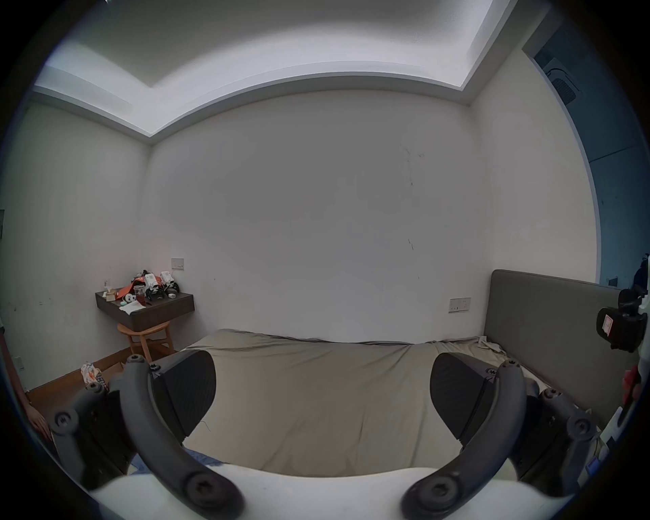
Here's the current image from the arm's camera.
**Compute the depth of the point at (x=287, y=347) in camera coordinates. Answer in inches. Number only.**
43

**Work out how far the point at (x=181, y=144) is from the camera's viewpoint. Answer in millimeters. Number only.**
1289

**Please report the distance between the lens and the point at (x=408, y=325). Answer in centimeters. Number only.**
114

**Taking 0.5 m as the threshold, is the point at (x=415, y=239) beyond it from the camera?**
Yes

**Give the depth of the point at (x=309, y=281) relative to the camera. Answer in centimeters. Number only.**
120

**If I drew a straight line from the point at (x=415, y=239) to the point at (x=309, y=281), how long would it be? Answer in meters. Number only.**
0.72

